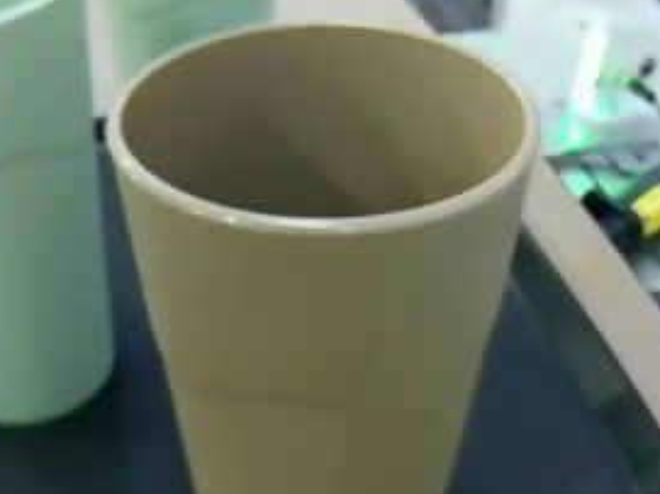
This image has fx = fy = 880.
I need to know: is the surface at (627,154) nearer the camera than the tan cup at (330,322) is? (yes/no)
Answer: No
